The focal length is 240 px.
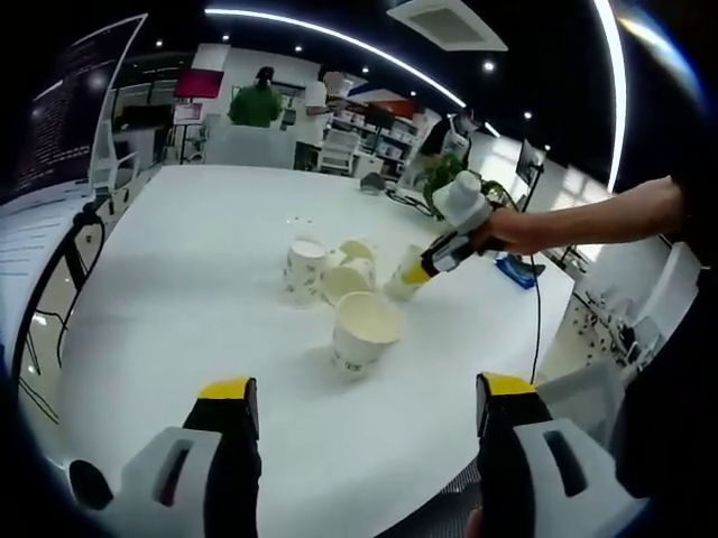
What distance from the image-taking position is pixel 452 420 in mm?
252

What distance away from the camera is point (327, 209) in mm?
731

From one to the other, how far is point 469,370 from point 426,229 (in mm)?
631

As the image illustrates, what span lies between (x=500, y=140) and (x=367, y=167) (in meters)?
3.972

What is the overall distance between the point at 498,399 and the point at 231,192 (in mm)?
787

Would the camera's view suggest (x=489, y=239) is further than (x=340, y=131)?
No

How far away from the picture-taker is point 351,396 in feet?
0.830

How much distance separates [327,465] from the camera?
0.173 metres

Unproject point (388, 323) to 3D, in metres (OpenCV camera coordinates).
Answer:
(0.025, 0.059, 0.255)

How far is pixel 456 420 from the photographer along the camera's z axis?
0.829 feet

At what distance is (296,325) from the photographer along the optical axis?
1.045ft

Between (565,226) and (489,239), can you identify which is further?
(489,239)

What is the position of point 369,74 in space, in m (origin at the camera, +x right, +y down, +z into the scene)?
(0.085, -4.116, 3.758)

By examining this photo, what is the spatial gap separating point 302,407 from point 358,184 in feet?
3.682

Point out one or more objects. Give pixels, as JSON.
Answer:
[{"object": "white table", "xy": [157, 291]}]

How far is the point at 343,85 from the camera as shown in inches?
139.34

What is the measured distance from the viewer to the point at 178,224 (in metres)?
0.410

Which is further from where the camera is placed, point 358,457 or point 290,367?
point 290,367
